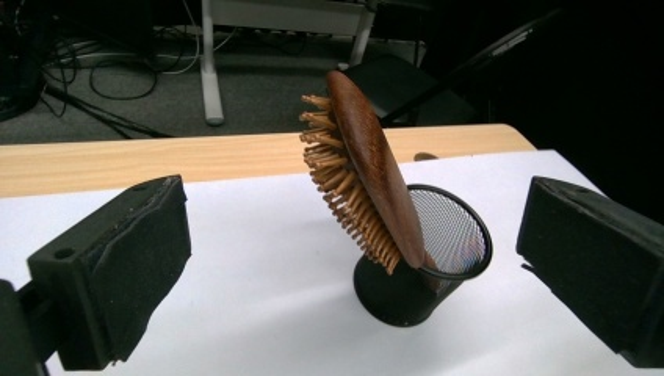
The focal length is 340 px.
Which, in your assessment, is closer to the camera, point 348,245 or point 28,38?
point 348,245

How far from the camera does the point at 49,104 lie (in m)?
1.300

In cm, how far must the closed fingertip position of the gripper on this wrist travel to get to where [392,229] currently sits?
7.1

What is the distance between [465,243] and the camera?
292 mm

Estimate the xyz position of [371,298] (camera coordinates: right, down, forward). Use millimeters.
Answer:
(35, 97, 300)

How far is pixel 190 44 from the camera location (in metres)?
1.794

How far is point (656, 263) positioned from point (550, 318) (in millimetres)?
353

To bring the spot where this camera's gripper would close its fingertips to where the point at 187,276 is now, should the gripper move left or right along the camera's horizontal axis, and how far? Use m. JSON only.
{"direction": "left", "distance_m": 0.135}

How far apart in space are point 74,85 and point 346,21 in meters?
1.233

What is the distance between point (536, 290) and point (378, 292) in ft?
0.656

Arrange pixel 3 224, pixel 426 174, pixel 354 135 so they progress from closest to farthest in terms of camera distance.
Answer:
1. pixel 354 135
2. pixel 3 224
3. pixel 426 174

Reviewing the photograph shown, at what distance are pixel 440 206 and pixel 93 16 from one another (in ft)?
5.711

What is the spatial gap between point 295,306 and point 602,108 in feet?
4.011

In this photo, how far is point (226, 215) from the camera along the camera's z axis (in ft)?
1.136

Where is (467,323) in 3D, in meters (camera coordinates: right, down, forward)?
(0.129, 0.129, 0.323)

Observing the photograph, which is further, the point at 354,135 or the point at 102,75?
the point at 102,75

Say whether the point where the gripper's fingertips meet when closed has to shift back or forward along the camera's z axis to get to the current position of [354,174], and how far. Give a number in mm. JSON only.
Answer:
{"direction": "forward", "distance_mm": 45}

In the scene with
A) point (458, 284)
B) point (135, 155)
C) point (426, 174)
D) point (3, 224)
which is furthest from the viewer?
point (426, 174)

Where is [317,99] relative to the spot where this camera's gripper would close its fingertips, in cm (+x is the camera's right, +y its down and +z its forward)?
(-1.8, -4.9, 6.9)

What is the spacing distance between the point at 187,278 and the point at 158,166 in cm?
16.3

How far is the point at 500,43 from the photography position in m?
0.678

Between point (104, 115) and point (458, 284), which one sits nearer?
point (458, 284)

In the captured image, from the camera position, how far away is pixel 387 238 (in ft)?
0.665

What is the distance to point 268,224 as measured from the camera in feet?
1.148

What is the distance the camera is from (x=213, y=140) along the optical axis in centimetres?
44.5

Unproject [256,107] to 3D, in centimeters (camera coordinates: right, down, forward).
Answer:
(-35.0, -37.3, 156.8)

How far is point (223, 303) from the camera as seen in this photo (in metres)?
0.286
